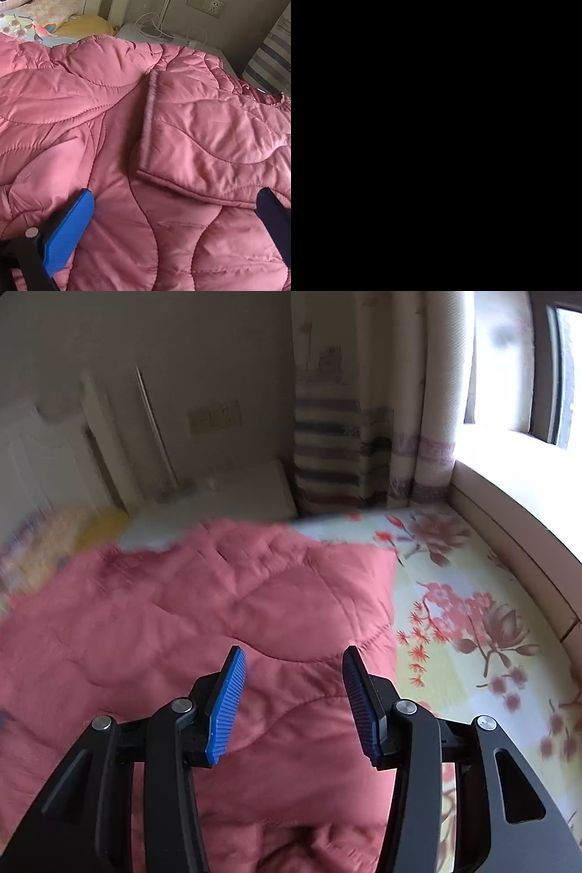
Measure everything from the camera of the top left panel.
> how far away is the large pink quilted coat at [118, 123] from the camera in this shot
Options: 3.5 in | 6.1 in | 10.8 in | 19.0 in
6.1 in
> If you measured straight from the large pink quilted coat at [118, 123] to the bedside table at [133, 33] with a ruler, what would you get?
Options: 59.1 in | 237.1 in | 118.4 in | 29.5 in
29.5 in
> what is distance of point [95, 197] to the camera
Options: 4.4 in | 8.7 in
4.4 in
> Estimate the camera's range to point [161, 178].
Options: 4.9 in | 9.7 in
4.9 in
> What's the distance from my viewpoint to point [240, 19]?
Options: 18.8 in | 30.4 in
30.4 in
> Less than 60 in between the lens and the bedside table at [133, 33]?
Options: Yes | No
Yes
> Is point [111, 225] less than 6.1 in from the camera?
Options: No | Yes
Yes
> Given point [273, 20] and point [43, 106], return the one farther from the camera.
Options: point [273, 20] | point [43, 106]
point [273, 20]
